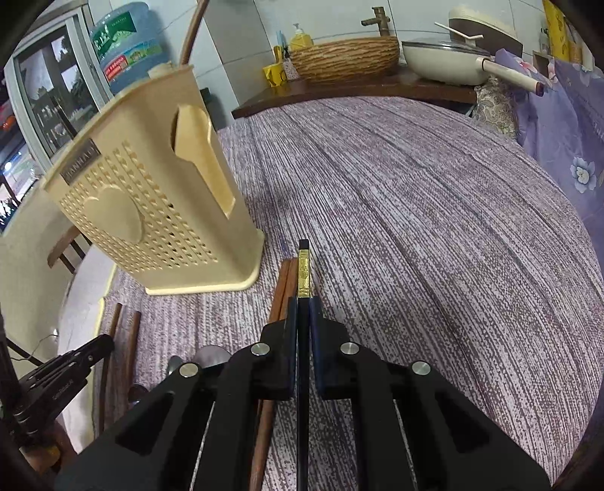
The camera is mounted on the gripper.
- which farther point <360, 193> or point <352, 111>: point <352, 111>
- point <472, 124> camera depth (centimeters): 26.0
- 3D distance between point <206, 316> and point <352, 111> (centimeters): 40.2
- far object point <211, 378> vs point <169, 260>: point <169, 260>
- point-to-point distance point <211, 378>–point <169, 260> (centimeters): 11.7
